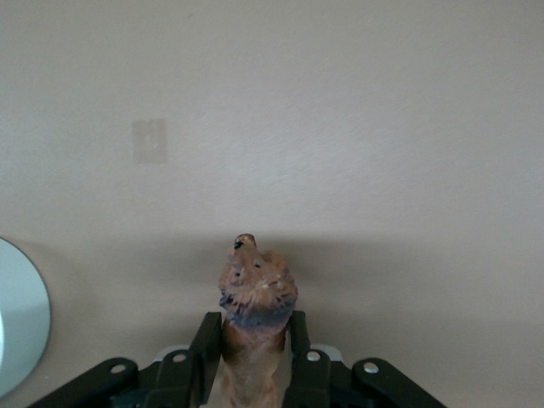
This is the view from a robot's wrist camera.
**Question:** Find the distance between the spot at pixel <259, 332> and the camera. (Unit: mm) Answer in JSON.
**Answer:** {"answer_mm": 132}

**Question:** I'm wondering how far the lion statue at pixel <253, 327> is from the spot at pixel <456, 315>. (Unit: mm) Answer in JSON.
**Answer:** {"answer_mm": 143}

**Question:** Which one is farther, camera-wise: the lion statue at pixel <253, 327> or the spot at pixel <478, 43>? Answer in JSON.
**Answer:** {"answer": "spot at pixel <478, 43>"}

**Question:** Quick one: depth of the spot at pixel <449, 38> in mm? Answer in JSON.
**Answer:** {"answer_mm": 200}

**Question:** Which object lies further away from the lens, the spot at pixel <163, 53> or the spot at pixel <116, 369>? Answer in JSON.
**Answer:** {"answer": "spot at pixel <163, 53>"}

**Question:** how far away is the spot at pixel <456, 315> from the camera in this shot
(Unit: mm) Answer in JSON.
**Answer:** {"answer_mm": 203}

